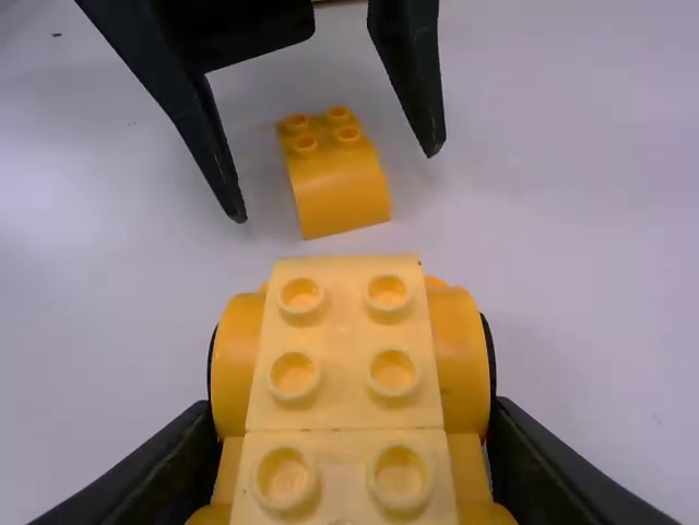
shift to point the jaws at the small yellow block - 0.5 centimeters to the left, then 2.9 centimeters up.
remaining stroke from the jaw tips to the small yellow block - 7.5 centimeters.
